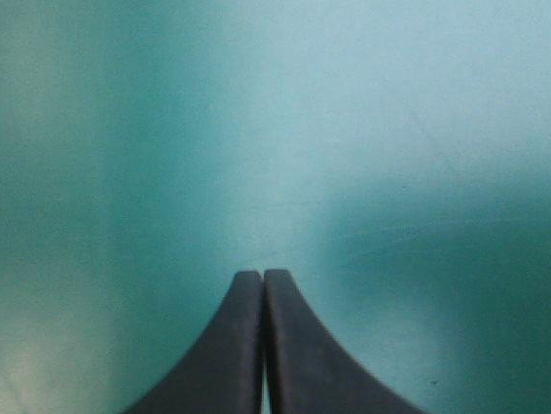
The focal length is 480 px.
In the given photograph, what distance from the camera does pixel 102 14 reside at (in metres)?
0.328

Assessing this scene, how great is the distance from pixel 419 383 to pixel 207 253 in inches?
5.89

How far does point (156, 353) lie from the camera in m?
0.293

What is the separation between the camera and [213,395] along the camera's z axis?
7.0 cm

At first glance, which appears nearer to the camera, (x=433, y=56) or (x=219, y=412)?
(x=219, y=412)

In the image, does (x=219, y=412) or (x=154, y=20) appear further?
(x=154, y=20)

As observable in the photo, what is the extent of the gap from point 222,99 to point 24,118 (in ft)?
0.427

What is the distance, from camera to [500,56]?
0.342m

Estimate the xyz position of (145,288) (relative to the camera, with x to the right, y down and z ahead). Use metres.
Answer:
(-0.080, 0.050, 0.299)

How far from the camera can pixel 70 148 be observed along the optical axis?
30.9 cm

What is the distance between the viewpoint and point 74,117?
1.028 ft

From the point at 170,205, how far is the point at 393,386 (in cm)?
17.5

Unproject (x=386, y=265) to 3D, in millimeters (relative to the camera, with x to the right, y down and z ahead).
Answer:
(71, 37, 313)

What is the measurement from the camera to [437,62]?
0.338 metres

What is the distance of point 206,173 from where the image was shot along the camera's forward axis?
1.029ft

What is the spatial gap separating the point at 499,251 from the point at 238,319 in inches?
10.69

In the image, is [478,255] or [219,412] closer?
[219,412]

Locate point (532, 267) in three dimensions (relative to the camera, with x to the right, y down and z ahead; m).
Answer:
(0.163, 0.038, 0.318)

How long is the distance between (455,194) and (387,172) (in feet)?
0.150

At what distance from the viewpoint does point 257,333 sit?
0.310 feet

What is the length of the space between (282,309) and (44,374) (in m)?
0.246
